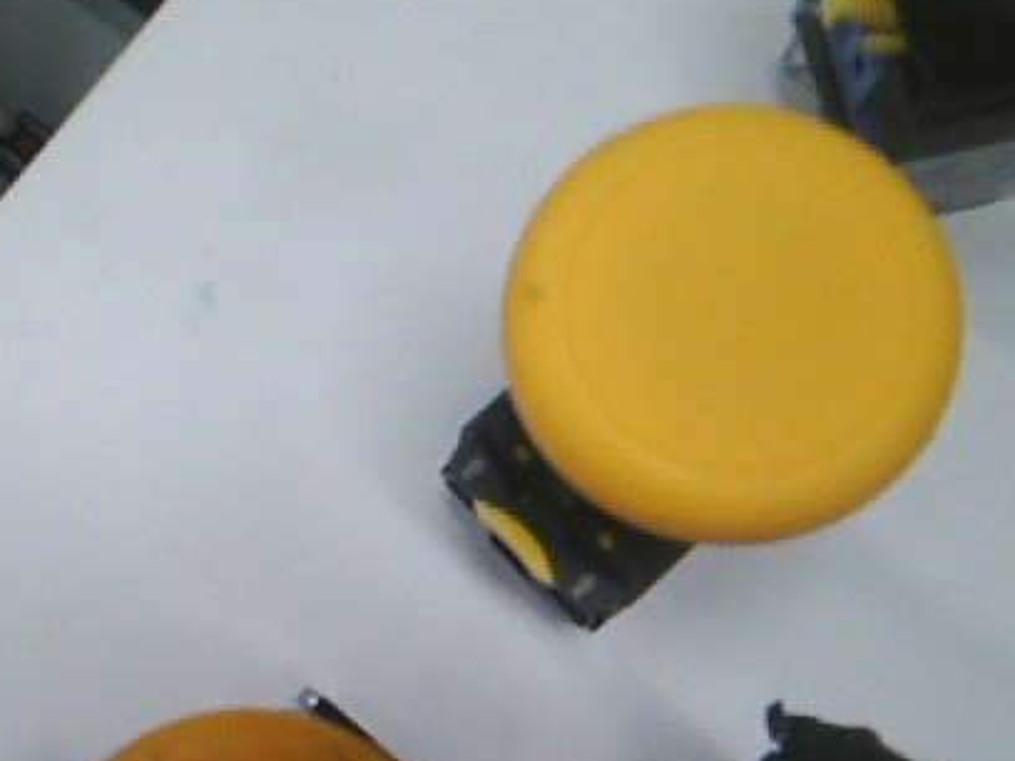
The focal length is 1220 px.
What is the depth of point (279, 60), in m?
0.191
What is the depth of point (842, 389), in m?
0.101
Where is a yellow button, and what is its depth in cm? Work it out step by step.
Location: (732, 304)
Edge pixels: (506, 323), (961, 323)
Span in pixels = 961 − 506 = 455 px
Actual span ≈ 3.8 cm
Distance = focal length × actual span ÷ span in pixels = 1220 × 3.8 ÷ 455 = 10.2 cm
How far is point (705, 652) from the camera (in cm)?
17.2
